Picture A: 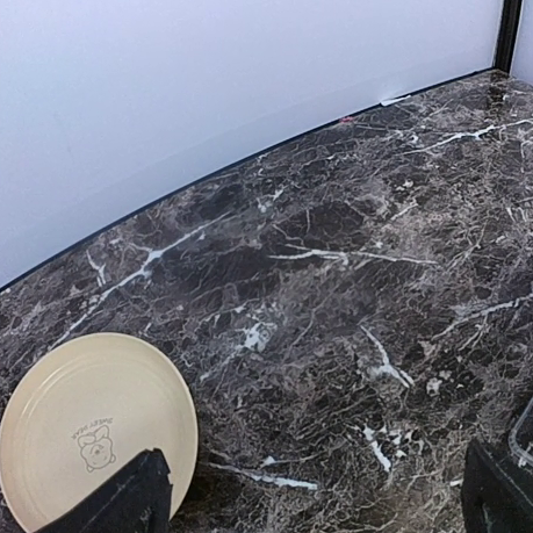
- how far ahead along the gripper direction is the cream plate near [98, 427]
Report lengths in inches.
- Approx. 5.7 inches
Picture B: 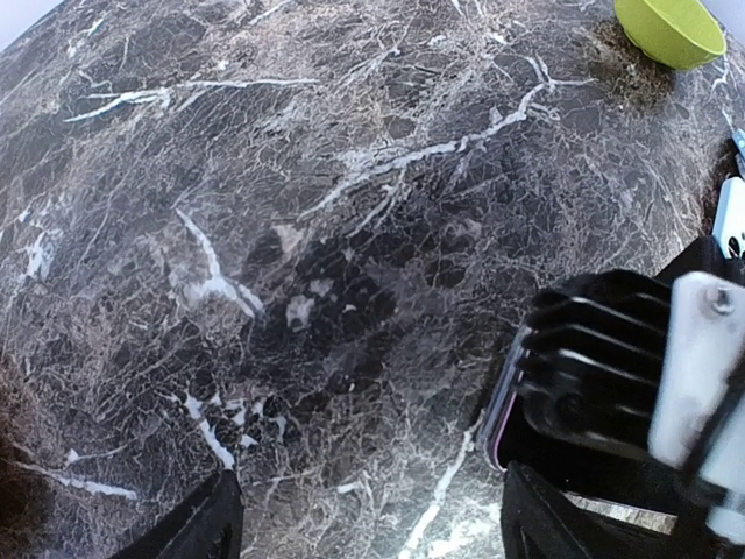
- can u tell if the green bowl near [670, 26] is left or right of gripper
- Right
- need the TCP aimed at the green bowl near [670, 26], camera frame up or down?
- Up
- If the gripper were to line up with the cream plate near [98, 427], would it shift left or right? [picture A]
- Left
